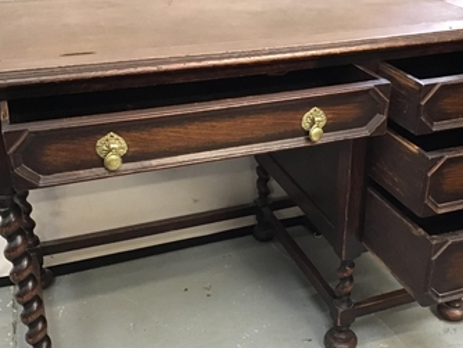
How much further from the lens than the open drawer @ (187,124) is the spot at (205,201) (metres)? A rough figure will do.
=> around 0.8 meters
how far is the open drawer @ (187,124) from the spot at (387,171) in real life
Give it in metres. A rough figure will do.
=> around 0.4 meters
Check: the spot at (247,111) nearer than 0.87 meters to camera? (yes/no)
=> no
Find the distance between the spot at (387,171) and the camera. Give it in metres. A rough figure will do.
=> around 1.9 meters
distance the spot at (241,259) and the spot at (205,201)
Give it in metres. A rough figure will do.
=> around 0.2 meters
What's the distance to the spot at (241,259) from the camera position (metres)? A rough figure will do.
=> around 2.5 meters
